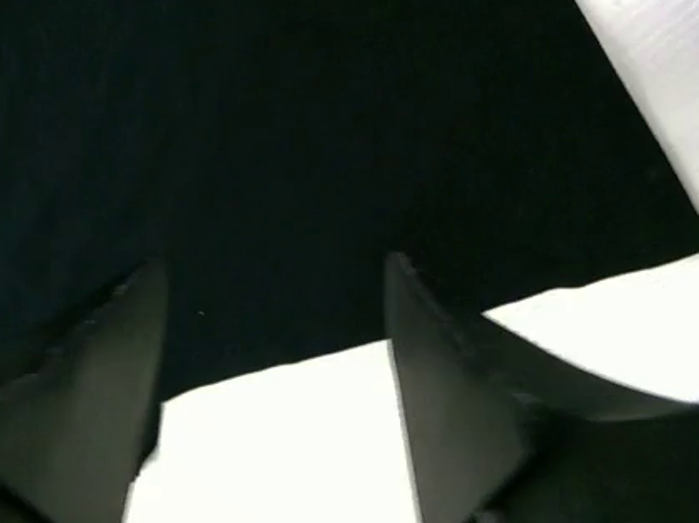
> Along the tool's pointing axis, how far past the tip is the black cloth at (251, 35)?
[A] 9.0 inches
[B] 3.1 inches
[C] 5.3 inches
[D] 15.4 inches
C
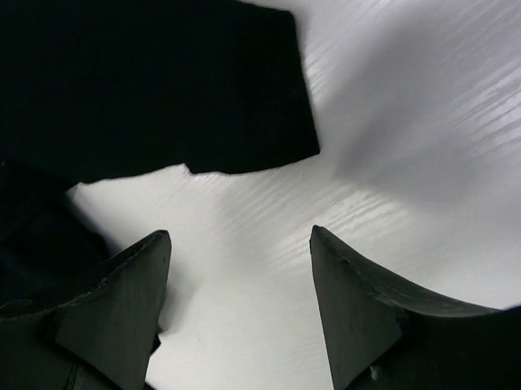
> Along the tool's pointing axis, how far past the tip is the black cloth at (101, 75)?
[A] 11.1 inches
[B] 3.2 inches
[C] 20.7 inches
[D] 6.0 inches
B
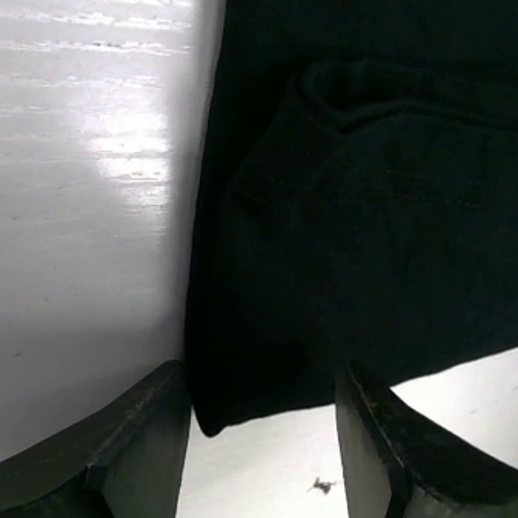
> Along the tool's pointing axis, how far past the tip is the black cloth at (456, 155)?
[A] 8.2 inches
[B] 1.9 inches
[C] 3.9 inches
B
